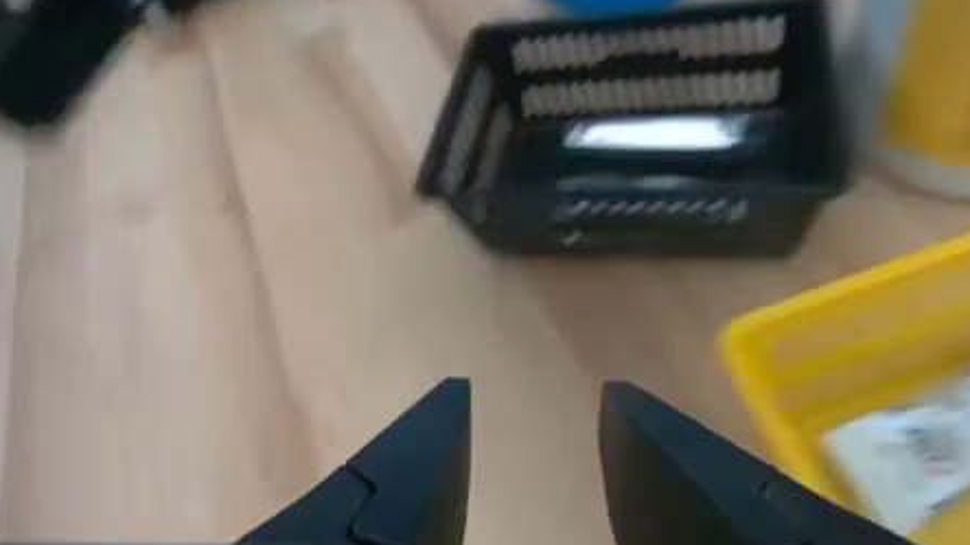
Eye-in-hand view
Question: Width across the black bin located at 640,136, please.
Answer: 15.4cm

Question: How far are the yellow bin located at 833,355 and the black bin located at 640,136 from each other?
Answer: 14.4cm

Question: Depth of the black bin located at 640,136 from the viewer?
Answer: 32.4cm

